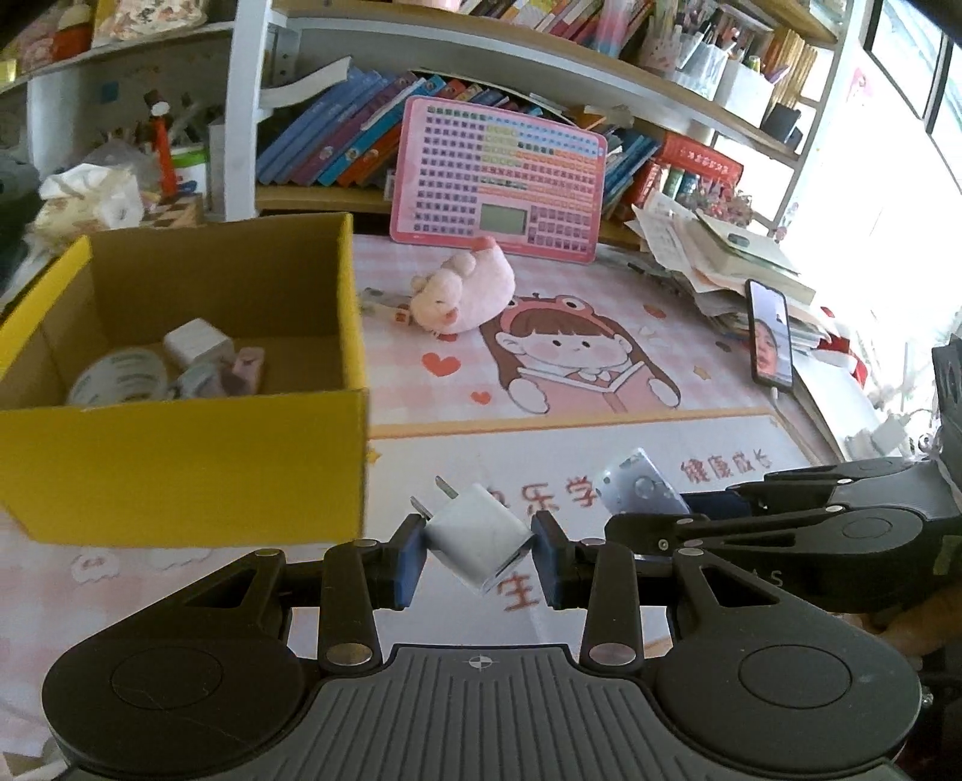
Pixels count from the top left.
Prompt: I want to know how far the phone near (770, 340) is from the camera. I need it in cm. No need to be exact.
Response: 52 cm

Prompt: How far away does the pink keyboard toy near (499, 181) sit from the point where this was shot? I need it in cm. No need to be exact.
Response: 58 cm

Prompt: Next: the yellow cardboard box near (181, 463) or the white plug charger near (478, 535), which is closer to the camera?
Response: the white plug charger

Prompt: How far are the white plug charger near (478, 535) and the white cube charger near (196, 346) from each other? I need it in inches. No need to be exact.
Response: 12 in

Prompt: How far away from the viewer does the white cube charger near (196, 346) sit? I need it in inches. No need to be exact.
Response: 12 in

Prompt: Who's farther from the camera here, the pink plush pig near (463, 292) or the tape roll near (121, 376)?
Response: the pink plush pig

